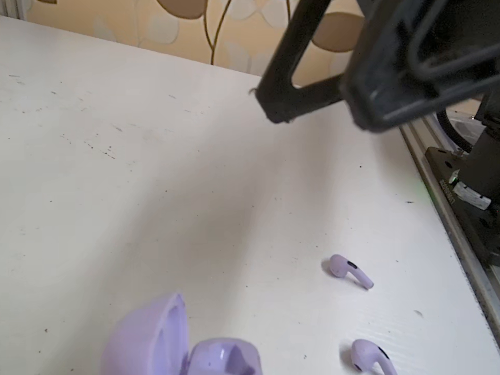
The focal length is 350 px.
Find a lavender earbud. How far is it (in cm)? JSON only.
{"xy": [339, 266], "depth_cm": 24.3}
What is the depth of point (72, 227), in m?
0.244
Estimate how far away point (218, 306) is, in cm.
21.2
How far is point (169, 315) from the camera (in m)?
0.094
